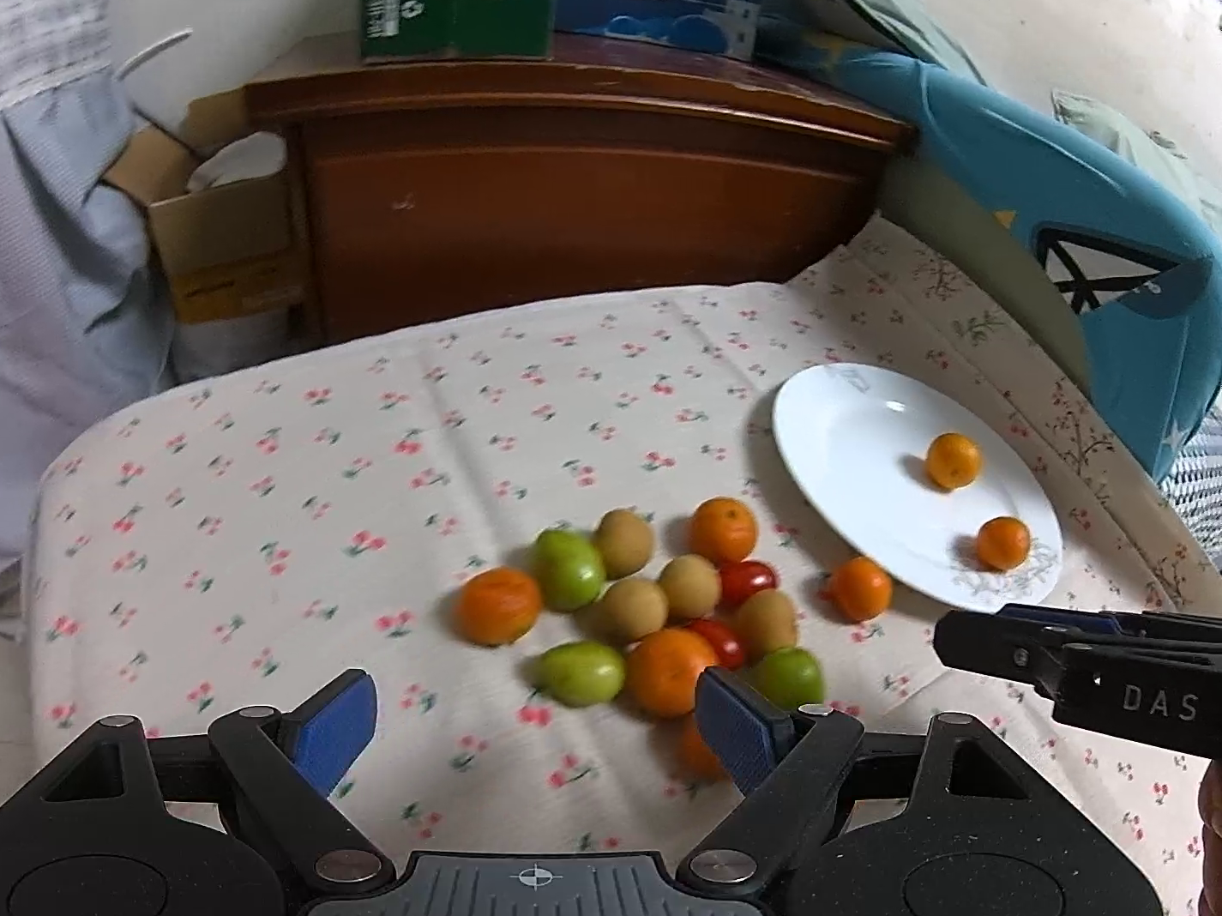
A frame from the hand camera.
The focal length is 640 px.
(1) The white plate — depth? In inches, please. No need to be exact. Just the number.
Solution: 14
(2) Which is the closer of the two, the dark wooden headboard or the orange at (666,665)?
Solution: orange
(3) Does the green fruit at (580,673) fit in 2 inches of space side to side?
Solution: Yes.
